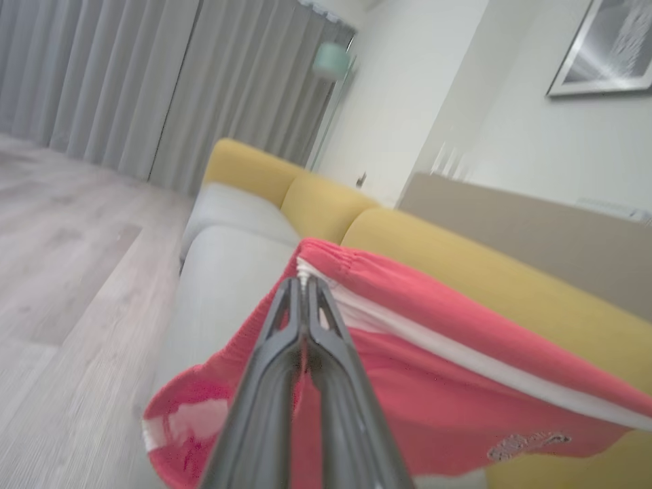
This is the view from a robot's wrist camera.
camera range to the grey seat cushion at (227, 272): 90.3 cm
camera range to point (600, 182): 118.5 cm
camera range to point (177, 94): 307.2 cm
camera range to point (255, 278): 91.6 cm
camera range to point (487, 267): 85.5 cm
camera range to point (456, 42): 178.8 cm
